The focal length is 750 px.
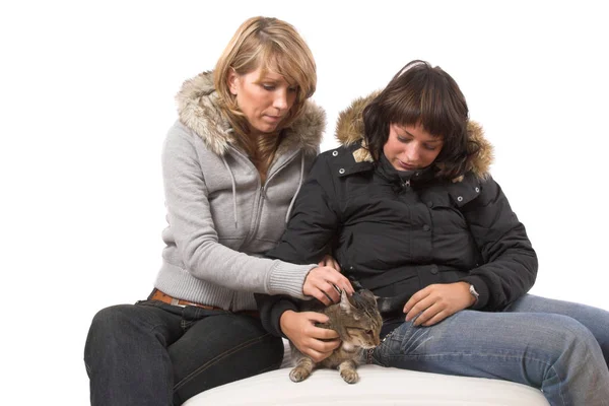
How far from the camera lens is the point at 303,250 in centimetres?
198

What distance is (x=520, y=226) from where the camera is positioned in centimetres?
208

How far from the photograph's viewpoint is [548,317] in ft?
5.70

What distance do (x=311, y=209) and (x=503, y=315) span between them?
573 mm

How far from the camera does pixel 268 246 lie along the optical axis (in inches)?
85.2

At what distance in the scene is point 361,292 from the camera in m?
1.79

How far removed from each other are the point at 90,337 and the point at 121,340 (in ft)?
0.29

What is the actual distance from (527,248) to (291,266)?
0.67 meters

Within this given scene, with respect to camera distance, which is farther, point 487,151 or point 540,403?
point 487,151

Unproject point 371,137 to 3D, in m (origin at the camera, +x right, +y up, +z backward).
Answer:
(0.19, 0.18, -2.06)

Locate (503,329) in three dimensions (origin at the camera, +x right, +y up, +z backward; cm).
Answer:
(47, -30, -174)

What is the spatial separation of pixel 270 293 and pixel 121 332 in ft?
1.22

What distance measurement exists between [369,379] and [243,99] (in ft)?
2.64

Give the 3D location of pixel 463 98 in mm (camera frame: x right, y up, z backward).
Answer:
(429, 281, -2014)

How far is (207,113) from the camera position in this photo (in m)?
2.07

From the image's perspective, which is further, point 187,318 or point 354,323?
point 187,318

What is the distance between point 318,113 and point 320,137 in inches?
2.8

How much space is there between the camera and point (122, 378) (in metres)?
1.72

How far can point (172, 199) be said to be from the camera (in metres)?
2.02

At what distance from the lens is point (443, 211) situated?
6.62 ft
